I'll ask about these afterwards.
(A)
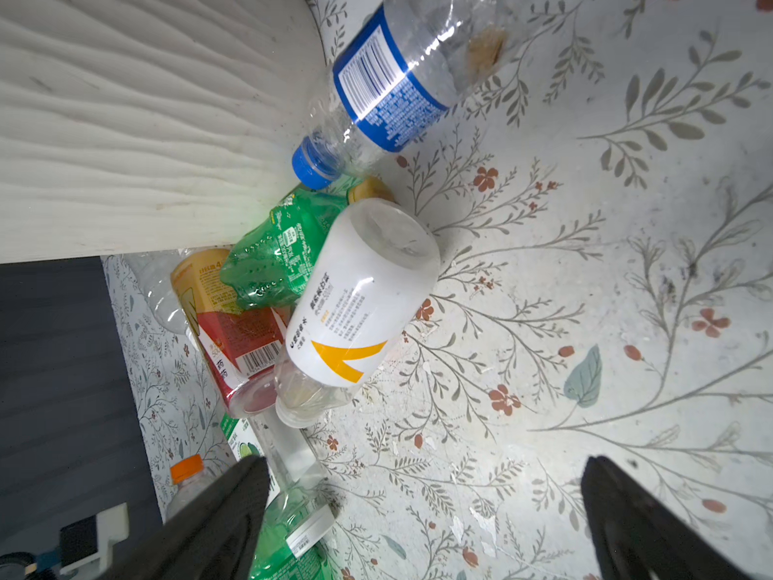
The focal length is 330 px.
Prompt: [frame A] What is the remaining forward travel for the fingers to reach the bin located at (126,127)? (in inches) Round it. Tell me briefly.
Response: 5 inches forward.

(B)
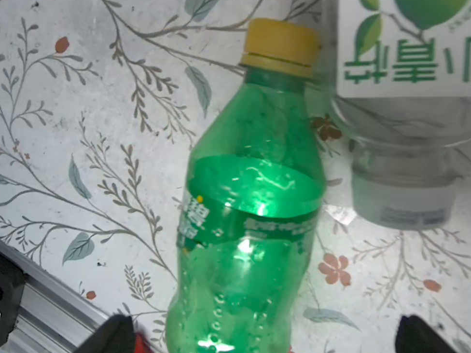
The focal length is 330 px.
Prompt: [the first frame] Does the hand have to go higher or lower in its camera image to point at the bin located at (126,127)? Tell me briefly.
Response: Go up to aim at the bin located at (126,127).

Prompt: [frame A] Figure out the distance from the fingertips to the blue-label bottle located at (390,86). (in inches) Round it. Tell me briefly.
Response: I'd put it at 6 inches.

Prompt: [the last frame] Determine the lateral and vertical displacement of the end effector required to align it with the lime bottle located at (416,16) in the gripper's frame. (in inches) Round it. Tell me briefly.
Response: The move is 2 inches right and 3 inches up.

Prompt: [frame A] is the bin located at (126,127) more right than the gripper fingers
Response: No.

